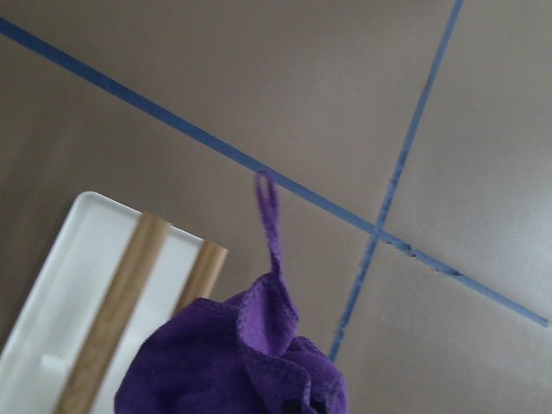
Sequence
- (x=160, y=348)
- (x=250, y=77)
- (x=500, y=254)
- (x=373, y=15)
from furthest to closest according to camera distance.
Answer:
(x=500, y=254)
(x=373, y=15)
(x=250, y=77)
(x=160, y=348)

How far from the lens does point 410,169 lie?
0.43 metres

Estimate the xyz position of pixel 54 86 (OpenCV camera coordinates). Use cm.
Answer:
(-15.9, -8.8, 28.7)

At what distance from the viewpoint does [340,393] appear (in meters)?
0.16

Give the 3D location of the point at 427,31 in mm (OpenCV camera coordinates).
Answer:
(164, -194, 436)

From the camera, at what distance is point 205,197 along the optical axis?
33.7 centimetres

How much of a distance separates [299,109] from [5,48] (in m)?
0.23

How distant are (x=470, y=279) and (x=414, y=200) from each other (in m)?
0.13

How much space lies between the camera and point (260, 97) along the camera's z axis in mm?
355

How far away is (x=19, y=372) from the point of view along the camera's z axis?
0.28 m

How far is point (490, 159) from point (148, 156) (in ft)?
1.31

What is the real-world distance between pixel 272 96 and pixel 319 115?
50mm

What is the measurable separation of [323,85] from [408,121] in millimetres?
109

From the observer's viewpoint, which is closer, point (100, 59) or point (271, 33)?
point (100, 59)

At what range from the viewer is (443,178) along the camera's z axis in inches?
17.89

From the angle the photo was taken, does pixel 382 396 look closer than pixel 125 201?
No

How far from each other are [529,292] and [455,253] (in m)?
0.15

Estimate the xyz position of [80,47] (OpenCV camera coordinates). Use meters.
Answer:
(-0.143, -0.118, 0.293)

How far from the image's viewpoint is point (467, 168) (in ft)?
1.54

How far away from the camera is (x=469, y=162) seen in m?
0.47

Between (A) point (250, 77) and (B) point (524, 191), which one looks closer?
(A) point (250, 77)

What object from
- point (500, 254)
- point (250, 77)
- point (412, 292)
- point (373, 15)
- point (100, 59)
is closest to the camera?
point (100, 59)

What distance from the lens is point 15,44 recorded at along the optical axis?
276 mm
